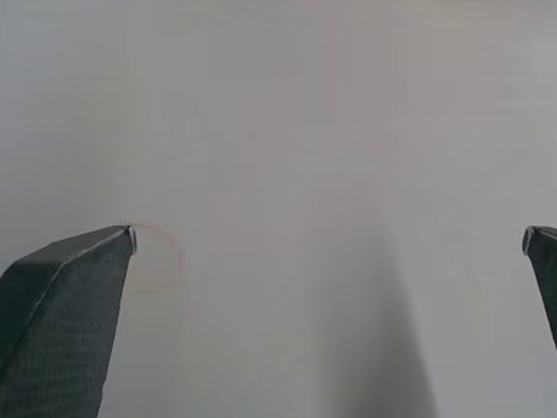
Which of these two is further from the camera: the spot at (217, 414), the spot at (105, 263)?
spot at (217, 414)
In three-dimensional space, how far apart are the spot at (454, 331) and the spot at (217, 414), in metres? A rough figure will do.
0.06
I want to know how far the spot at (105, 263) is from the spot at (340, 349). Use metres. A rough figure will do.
0.06
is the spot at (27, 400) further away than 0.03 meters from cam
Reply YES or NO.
YES
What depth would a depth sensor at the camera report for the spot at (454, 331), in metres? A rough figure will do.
0.14
